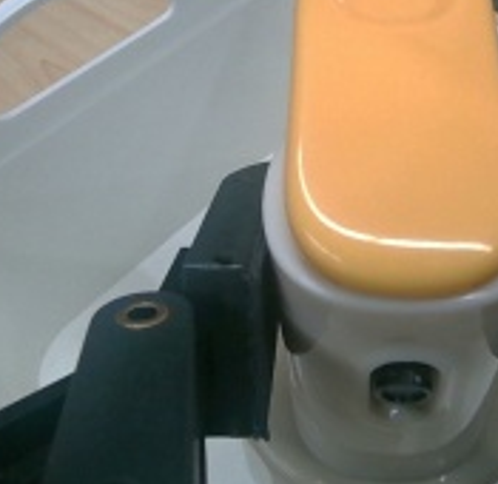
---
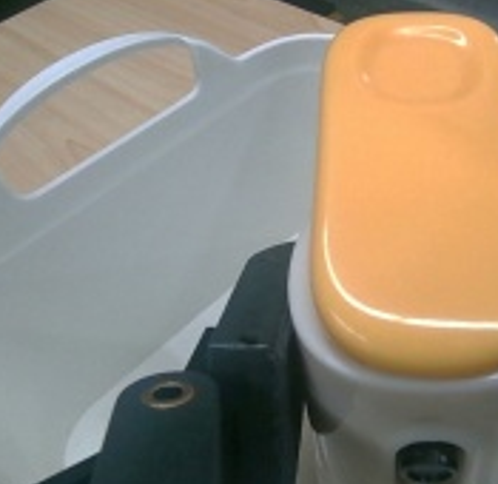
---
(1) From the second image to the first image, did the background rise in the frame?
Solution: Yes
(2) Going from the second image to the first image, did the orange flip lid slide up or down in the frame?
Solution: Up
